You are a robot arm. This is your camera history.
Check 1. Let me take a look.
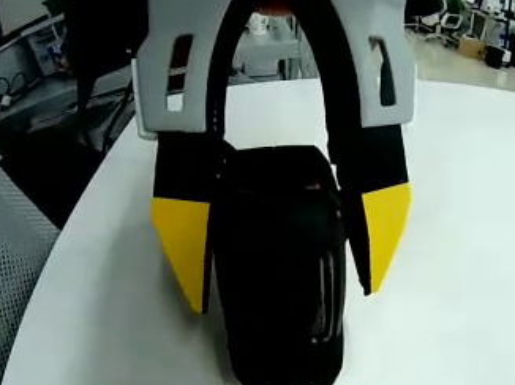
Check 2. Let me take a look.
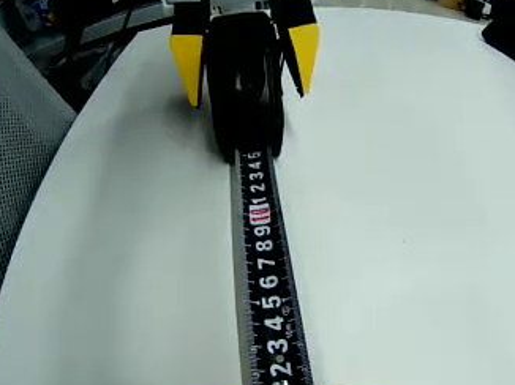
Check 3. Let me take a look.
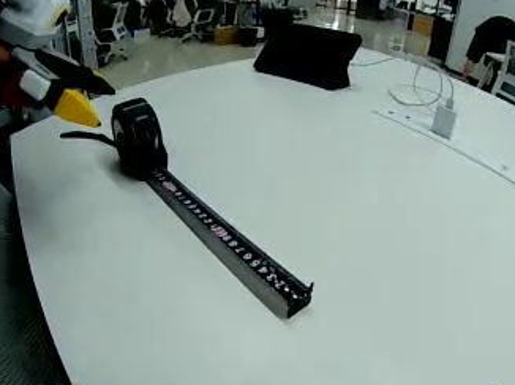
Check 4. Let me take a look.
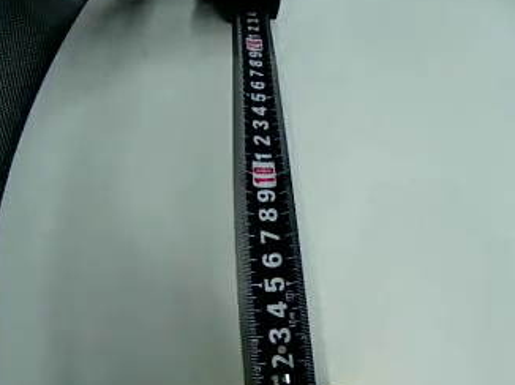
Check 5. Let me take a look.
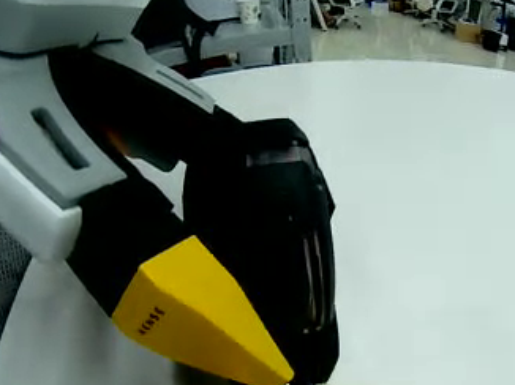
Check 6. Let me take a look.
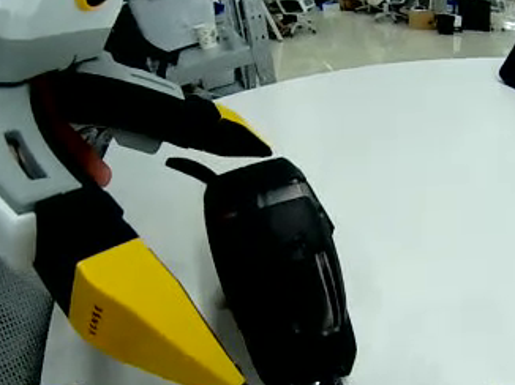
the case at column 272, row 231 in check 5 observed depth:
0.087 m
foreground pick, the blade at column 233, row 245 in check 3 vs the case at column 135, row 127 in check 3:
the blade
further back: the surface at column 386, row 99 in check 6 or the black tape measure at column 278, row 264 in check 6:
the surface at column 386, row 99 in check 6
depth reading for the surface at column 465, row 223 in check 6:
0.192 m
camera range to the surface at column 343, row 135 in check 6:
0.311 m
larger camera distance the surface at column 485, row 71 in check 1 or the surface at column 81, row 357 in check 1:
the surface at column 485, row 71 in check 1
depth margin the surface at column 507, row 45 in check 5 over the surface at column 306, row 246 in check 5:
3.178 m
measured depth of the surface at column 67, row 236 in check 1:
0.230 m
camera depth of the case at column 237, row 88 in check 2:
0.185 m
